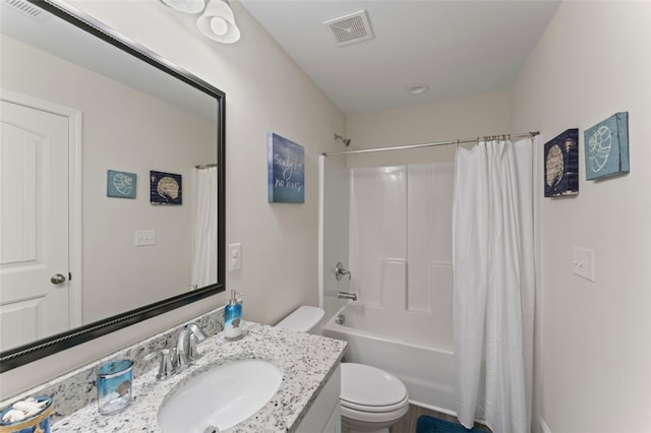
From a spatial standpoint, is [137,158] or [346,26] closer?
[137,158]

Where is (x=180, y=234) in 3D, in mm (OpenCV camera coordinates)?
(-583, 72, 1033)

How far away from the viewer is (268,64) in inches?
61.2

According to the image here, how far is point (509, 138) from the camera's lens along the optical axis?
1.71m

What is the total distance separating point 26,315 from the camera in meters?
0.63

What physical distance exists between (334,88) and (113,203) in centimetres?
193

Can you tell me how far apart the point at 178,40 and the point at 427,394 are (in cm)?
256

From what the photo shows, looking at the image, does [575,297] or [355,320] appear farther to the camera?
[355,320]

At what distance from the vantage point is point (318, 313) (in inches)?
69.2

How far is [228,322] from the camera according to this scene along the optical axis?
42.9 inches

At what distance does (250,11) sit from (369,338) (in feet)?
7.49

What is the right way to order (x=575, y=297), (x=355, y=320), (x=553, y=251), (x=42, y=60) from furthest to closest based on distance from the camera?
(x=355, y=320)
(x=553, y=251)
(x=575, y=297)
(x=42, y=60)

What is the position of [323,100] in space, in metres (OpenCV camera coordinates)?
(-0.01, -1.05, 2.32)

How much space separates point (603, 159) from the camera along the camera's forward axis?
37.4 inches

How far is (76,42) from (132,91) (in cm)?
17

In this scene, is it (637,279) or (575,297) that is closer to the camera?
(637,279)

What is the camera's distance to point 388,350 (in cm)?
195

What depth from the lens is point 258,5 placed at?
135cm

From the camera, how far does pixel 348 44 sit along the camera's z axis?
64.4 inches

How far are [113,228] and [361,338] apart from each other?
1.80 meters

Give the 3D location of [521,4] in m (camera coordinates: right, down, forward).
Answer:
(1.00, -1.08, 1.31)

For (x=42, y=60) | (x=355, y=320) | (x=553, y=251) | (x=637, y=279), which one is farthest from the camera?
(x=355, y=320)

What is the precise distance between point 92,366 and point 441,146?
273 centimetres
